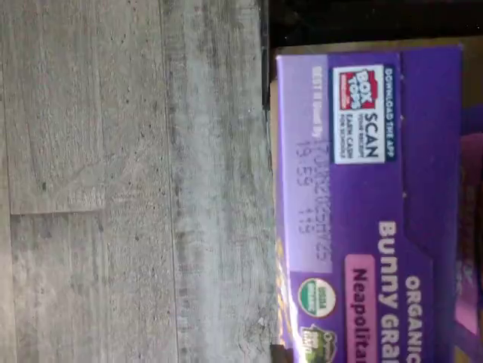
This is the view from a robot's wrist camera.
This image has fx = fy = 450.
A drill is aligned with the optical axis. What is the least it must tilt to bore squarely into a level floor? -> 2 degrees
